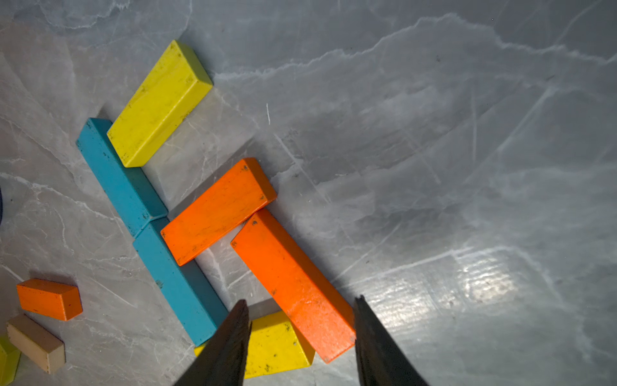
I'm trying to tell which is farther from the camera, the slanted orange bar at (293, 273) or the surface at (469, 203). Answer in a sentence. Given the slanted orange bar at (293, 273) and the surface at (469, 203), the farther one from the lens is the slanted orange bar at (293, 273).
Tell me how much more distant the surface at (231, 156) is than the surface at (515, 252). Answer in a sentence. The depth of the surface at (231, 156) exceeds that of the surface at (515, 252) by 44 millimetres.
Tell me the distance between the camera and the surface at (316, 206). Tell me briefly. The surface at (316, 206) sits 133 millimetres from the camera.
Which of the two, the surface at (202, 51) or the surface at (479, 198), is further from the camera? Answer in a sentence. Looking at the surface at (202, 51) and the surface at (479, 198), the one further back is the surface at (202, 51).
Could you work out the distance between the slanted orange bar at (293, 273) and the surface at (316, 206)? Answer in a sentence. Measured point to point, the slanted orange bar at (293, 273) and the surface at (316, 206) are 40 millimetres apart.
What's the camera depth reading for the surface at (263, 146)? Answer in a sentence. Relative to the camera, the surface at (263, 146) sits at a depth of 138 millimetres.
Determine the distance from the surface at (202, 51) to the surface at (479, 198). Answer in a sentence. Taking depth into account, the surface at (202, 51) and the surface at (479, 198) are 179 millimetres apart.
